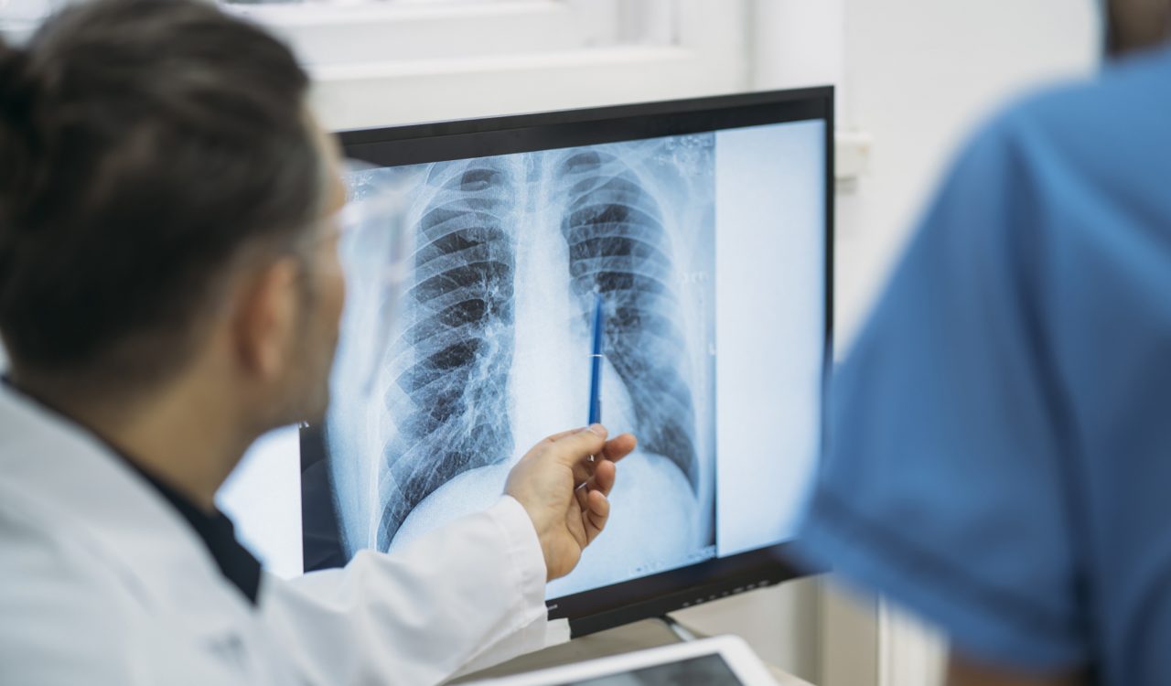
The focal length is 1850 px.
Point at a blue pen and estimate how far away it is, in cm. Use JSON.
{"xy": [596, 365], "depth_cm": 138.4}
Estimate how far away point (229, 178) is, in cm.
97.6
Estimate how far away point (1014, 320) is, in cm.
78.7
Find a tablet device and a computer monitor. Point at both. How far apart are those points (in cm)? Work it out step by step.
Tablet device: pixel (659, 669), depth: about 124.2 cm
Computer monitor: pixel (525, 341), depth: about 136.4 cm
Difference in the image plane: about 23.9 cm
Depth difference = 136.4 - 124.2 = 12.2 cm
Distance = sqrt(difference in the image plane^2 + depth difference^2) = sqrt(23.9^2 + 12.2^2) = 26.8 cm
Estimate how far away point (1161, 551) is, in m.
0.778
